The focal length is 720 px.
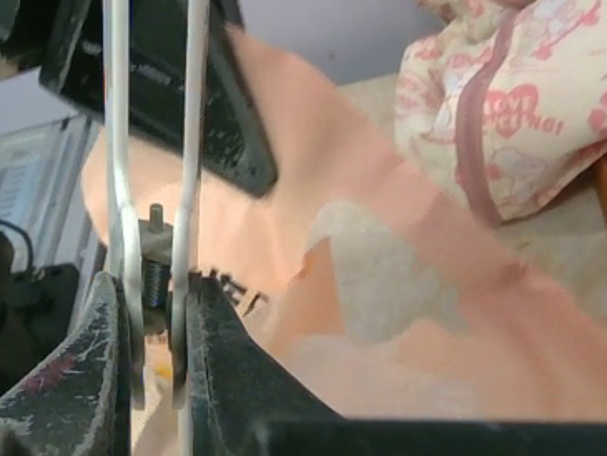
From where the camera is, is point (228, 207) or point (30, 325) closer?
point (228, 207)

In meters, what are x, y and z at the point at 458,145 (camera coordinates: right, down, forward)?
(0.091, -0.050, 0.448)

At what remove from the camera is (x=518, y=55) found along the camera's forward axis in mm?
445

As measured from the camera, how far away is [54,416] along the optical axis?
76 millimetres

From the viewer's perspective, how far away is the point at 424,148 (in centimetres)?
47.2

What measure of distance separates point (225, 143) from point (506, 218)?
300mm

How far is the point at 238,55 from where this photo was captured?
0.23 meters

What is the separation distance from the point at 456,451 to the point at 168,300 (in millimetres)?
96

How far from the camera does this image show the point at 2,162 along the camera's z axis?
715mm

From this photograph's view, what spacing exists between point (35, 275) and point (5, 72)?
387 millimetres

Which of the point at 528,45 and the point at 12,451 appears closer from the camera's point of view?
the point at 12,451

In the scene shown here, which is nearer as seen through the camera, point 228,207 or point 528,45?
point 228,207

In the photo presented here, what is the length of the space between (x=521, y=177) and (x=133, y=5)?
292mm

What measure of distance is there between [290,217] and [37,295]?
0.37m

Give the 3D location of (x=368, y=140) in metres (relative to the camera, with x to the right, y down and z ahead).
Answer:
(0.019, -0.026, 0.221)

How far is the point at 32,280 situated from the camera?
572 mm

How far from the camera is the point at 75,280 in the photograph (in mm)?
572

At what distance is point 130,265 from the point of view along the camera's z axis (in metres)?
0.12

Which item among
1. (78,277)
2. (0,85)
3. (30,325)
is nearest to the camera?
(30,325)

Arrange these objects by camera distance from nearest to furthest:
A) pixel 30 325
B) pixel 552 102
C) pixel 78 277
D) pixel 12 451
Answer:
pixel 12 451, pixel 552 102, pixel 30 325, pixel 78 277

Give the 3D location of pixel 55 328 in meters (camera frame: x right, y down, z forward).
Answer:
(-0.192, 0.078, 0.540)

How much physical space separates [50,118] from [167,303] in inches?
26.44

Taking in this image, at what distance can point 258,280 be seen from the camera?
0.817ft
